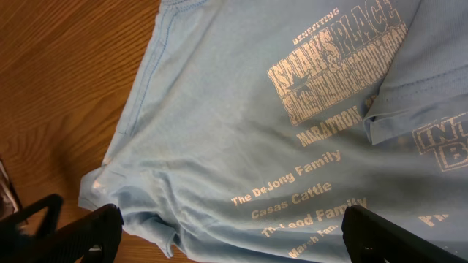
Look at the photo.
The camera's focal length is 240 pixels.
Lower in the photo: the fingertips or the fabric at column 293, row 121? The fingertips
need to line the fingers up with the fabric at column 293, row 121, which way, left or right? Right
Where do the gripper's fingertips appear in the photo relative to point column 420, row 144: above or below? Below
